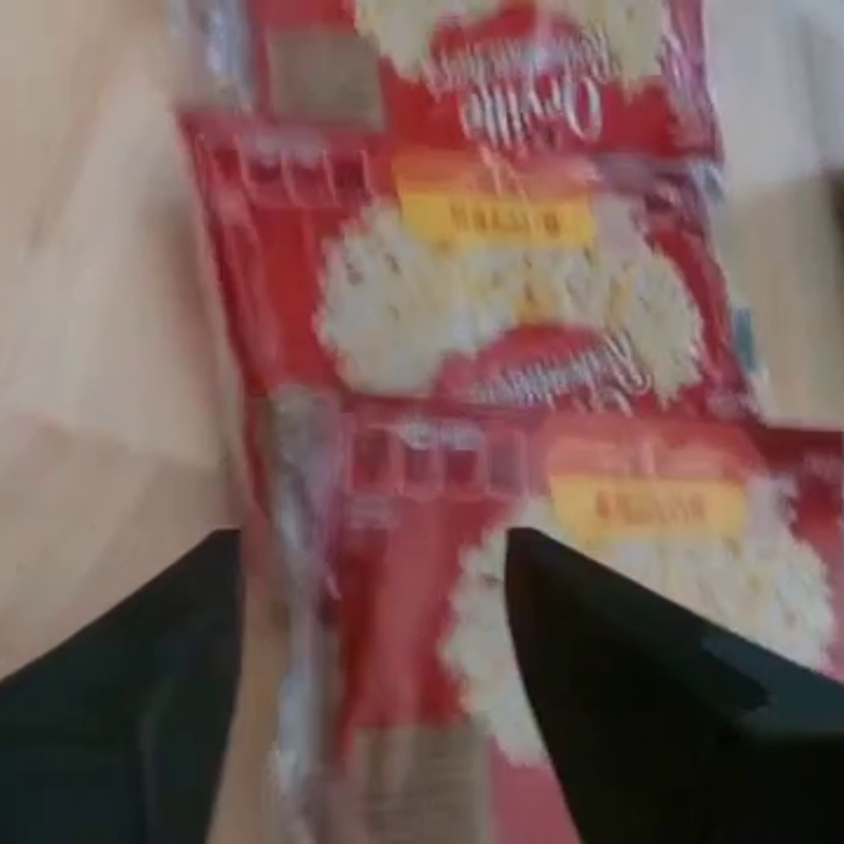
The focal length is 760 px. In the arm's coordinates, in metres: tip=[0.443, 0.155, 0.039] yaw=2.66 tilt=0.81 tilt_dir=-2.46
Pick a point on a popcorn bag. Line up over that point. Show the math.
Popcorn bag: at (470, 277)
Where the gripper would land: (301, 586)
Offset right in the picture ~ 0.039 m
Offset up in the picture ~ 0.074 m
Picture right, in the arm's axes = (cos(yaw), sin(yaw)) = (cos(2.66), sin(2.66)) = (-0.886, 0.463)
Picture up, in the arm's axes = (-sin(yaw), cos(yaw)) = (-0.463, -0.886)
Move = offset right * picture right + offset up * picture up = 0.039 * (-0.886, 0.463) + 0.074 * (-0.463, -0.886) = (-0.069, -0.048) m
Goal = tip + move = (0.443, 0.155) + (-0.069, -0.048) = (0.374, 0.107) m
Distance to move = sqrt((-0.069)**2 + (-0.048)**2) = 0.084 m
Lined up before moving (within 0.02 m)? 0.084 >= 0.02, so no
